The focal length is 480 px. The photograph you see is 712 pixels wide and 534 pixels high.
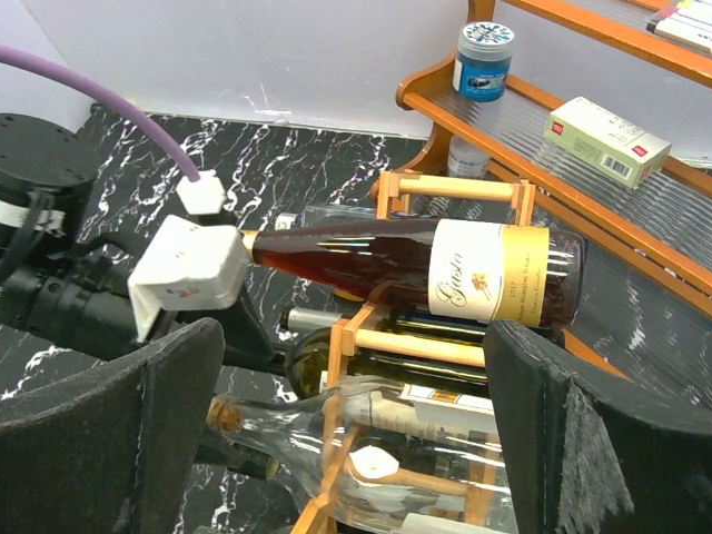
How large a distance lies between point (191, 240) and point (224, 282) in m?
0.028

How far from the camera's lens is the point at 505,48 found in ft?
1.755

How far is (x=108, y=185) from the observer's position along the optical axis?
84.3 cm

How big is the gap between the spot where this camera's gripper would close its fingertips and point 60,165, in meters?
0.192

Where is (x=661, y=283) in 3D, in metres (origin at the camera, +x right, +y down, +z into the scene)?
(0.371, 0.019, 0.565)

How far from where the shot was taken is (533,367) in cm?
10.4

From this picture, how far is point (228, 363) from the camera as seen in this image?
0.430m

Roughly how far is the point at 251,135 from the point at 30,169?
2.144ft

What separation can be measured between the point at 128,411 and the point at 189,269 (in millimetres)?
157

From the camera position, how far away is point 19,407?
0.079m

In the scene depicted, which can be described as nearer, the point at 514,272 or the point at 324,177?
the point at 514,272

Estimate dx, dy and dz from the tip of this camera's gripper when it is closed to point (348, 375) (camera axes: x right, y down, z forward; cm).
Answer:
(-0.4, 6.0, 20.3)

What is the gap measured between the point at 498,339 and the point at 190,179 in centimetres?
18.9

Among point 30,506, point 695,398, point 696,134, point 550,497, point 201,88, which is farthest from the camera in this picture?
point 201,88

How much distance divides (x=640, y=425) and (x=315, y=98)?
830 millimetres

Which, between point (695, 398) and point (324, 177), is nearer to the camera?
point (695, 398)

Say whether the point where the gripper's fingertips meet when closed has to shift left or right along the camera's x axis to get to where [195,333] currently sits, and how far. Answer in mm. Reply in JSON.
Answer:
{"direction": "left", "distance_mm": 42}

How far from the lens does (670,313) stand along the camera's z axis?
1.802ft

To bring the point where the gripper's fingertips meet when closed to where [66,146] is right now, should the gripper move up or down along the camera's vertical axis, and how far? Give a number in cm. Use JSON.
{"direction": "up", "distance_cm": 8.2}

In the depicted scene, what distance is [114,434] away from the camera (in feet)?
0.288

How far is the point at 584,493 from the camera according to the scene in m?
0.079

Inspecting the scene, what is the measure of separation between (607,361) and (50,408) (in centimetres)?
56.7

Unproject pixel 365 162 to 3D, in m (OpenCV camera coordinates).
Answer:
(0.016, -0.167, 0.779)

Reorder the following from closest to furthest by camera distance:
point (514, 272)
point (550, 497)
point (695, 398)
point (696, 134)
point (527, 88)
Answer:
point (550, 497), point (514, 272), point (695, 398), point (527, 88), point (696, 134)

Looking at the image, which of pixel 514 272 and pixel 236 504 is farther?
pixel 236 504

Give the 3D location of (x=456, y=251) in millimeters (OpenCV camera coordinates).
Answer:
(72, -11, 342)

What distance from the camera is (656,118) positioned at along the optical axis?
669mm
